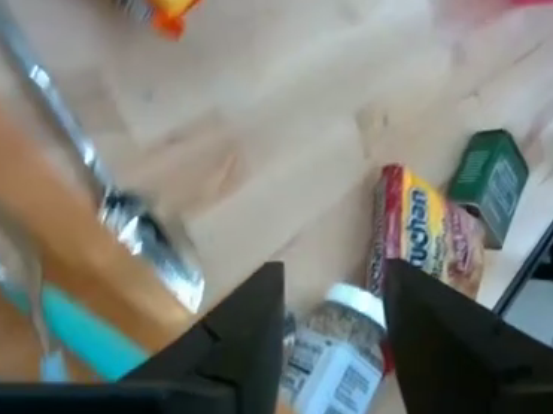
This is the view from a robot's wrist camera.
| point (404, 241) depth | 12 inches. |
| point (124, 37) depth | 9 inches. |
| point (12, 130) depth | 8 inches. |
